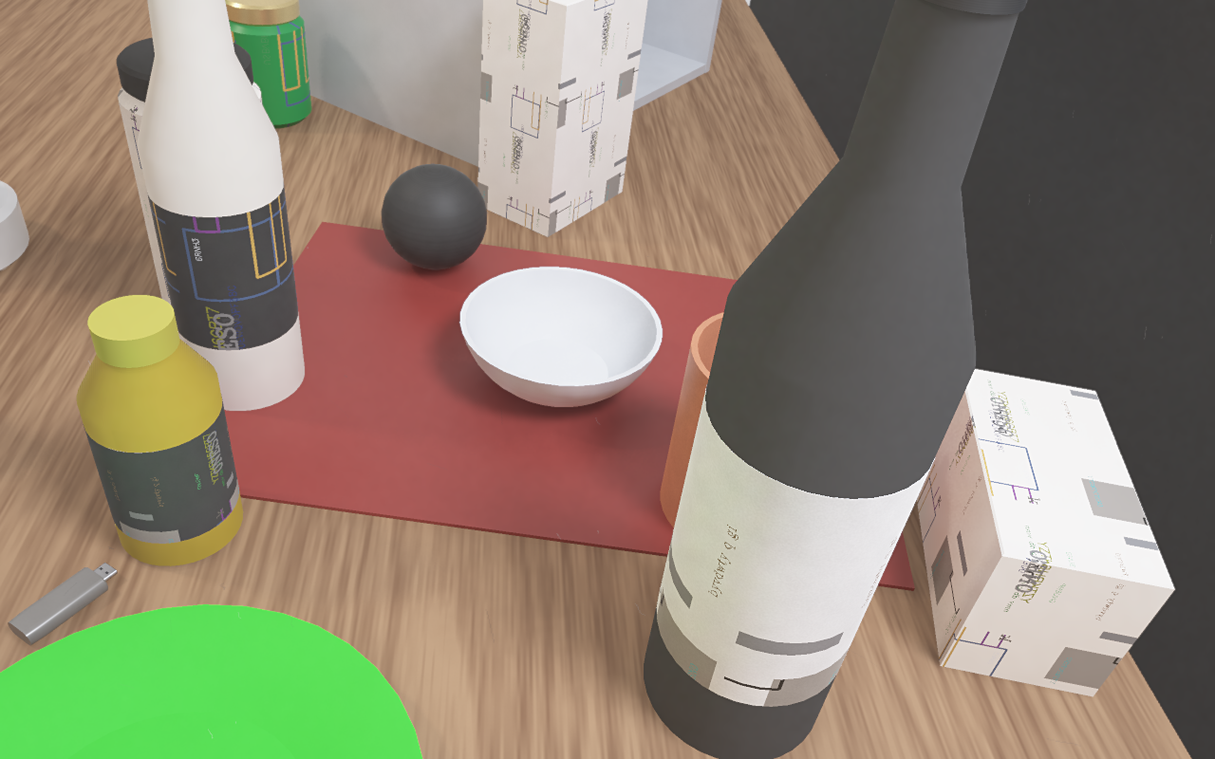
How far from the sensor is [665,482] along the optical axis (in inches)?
18.32

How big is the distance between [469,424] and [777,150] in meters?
0.454

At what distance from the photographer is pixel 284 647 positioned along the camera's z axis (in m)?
0.373

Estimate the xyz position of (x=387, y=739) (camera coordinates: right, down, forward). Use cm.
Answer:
(-8.1, 13.2, 34.7)

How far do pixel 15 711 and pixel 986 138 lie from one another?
100.6 cm

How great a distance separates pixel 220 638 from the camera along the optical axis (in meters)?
0.373

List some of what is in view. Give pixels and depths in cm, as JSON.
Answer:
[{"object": "jar", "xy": [274, 55], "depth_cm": 71.3}, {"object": "bottle", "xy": [158, 435], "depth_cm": 36.8}]

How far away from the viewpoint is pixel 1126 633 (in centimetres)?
38.8

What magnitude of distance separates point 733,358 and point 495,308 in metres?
0.292

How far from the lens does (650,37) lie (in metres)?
0.970

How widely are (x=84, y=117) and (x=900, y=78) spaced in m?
0.706

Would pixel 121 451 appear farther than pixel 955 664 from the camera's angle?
No

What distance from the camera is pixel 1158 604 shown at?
0.375 meters

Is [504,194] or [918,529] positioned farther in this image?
[504,194]

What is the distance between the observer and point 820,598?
30.9cm

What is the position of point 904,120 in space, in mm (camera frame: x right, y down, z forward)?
(73, -64, 232)

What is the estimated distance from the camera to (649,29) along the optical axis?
0.966 m
